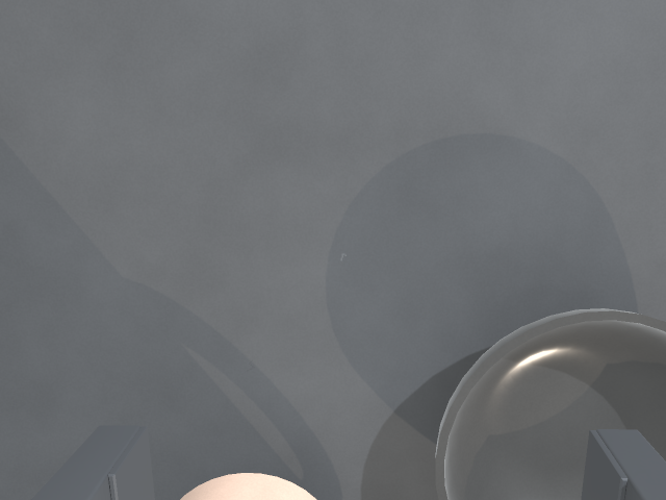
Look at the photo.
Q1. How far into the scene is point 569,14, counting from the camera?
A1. Around 0.189 meters.

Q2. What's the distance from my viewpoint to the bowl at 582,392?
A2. I'd say 0.211 meters.

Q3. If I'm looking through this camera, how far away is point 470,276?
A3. It's 0.207 meters away.

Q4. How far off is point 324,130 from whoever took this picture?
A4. 0.199 meters from the camera.

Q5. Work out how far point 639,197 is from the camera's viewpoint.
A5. Point 639,197 sits about 0.201 meters away.

